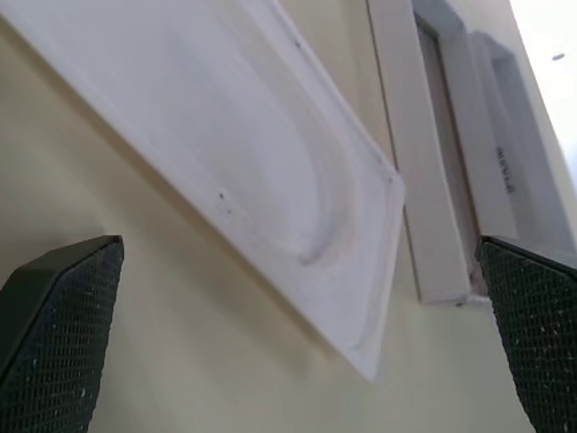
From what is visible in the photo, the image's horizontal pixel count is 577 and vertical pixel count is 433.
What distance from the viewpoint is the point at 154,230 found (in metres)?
0.123

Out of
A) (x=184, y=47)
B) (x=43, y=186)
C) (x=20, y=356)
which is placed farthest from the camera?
(x=184, y=47)

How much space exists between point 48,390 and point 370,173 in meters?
0.187

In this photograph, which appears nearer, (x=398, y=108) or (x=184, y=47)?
(x=184, y=47)

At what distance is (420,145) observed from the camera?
26.1 cm

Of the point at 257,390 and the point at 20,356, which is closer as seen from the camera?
the point at 20,356

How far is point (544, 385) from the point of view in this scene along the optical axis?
0.081 m

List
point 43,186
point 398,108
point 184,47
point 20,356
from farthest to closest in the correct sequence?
point 398,108 > point 184,47 > point 43,186 > point 20,356

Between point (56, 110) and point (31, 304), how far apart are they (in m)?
0.059

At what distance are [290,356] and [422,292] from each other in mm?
109

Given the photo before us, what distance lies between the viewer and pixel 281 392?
0.490 feet

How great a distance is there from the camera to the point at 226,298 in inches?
5.47

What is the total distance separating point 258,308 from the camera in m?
0.149

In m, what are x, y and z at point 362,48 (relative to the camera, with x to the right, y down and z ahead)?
(0.039, -0.089, 0.279)

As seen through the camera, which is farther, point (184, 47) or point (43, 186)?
point (184, 47)

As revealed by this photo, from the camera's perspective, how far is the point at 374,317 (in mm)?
198

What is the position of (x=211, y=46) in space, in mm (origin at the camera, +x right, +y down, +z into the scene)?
(-24, -54, 164)

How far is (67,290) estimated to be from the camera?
72 millimetres

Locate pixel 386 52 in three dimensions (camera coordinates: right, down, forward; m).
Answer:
(0.053, -0.088, 0.286)

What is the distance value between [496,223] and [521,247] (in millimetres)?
264

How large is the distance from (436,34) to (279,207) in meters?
0.260

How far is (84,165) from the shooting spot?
0.112 metres

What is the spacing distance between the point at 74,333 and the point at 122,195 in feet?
0.161
